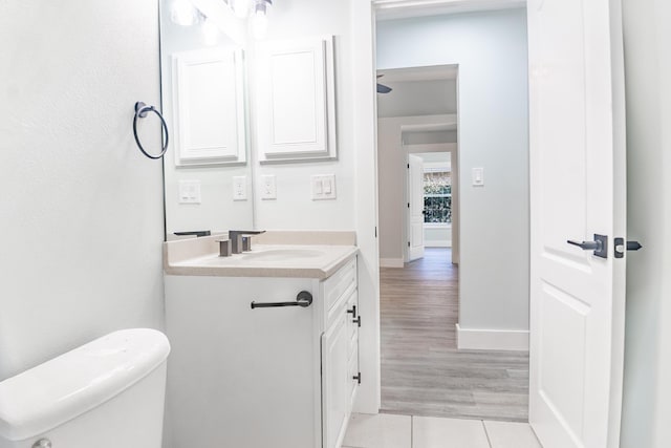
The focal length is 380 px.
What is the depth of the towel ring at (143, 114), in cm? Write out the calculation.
Edge pixels: (143, 102), (153, 160)
True span ~ 18.9 cm
Span in the image = sqrt((153 - 143)**2 + (160 - 102)**2) = 59 px
Depth = focal length * true span / span in the image = 380 * 18.9 / 59 = 121.7 cm
